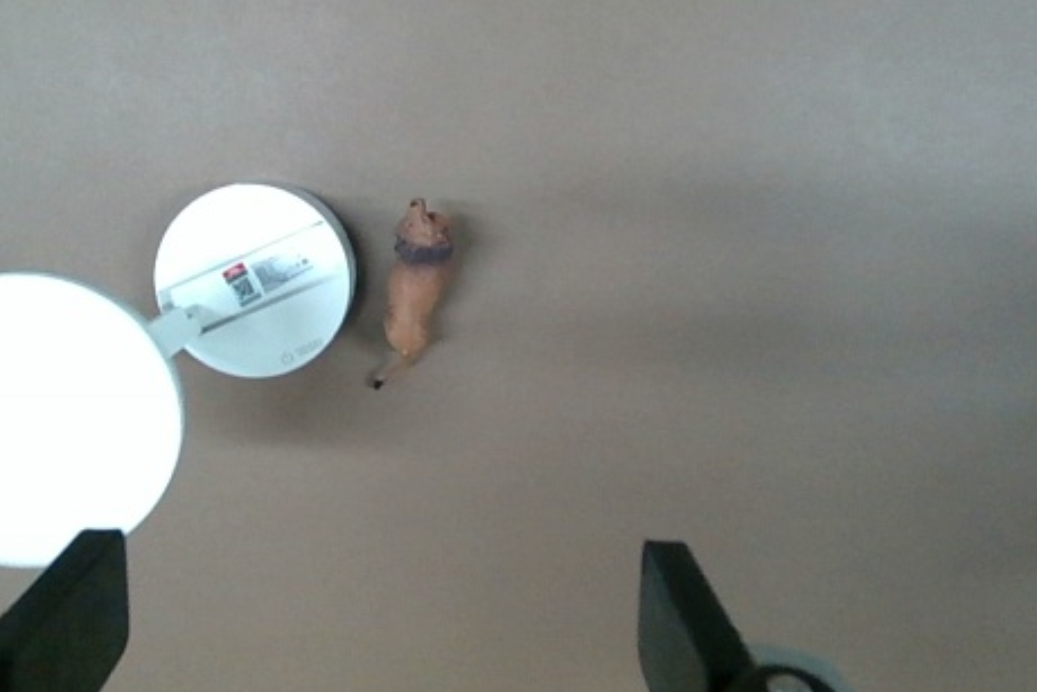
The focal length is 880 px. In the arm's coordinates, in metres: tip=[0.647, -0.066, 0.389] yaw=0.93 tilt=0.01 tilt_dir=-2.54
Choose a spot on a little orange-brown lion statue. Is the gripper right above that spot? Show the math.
Little orange-brown lion statue: pixel (420, 273)
Going straight down, the gripper lands at: (430, 316)
Offset right in the picture ≈ -0.005 m
Offset up in the picture ≈ 0.027 m
Picture right, in the arm's axes = (cos(yaw), sin(yaw)) = (cos(0.93), sin(0.93)) = (0.598, 0.802)
Picture up, in the arm's axes = (-sin(yaw), cos(yaw)) = (-0.802, 0.598)
Move = offset right × picture right + offset up × picture up = -0.005 × (0.598, 0.802) + 0.027 × (-0.802, 0.598) = (-0.025, 0.012) m
Goal = tip + move = (0.647, -0.066) + (-0.025, 0.012) = (0.622, -0.054) m
Length of the move = √((-0.025)² + 0.012²) = 0.028 m
Lined up (within 0.02 m)? 0.028 ≥ 0.02, so no
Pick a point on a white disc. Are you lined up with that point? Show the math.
White disc: pixel (23, 413)
Going straight down, the gripper lands at: (430, 316)
Offset right in the picture ≈ -0.155 m
Offset up in the picture ≈ -0.008 m
Picture right, in the arm's axes = (cos(yaw), sin(yaw)) = (cos(0.93), sin(0.93)) = (0.598, 0.802)
Picture up, in the arm's axes = (-sin(yaw), cos(yaw)) = (-0.802, 0.598)
Move = offset right × picture right + offset up × picture up = -0.155 × (0.598, 0.802) + (-0.008) × (-0.802, 0.598) = (-0.086, -0.129) m
Goal = tip + move = (0.647, -0.066) + (-0.086, -0.129) = (0.561, -0.195) m
Length of the move = √((-0.086)² + (-0.129)²) = 0.155 m
Lined up (within 0.02 m)? 0.155 ≥ 0.02, so no
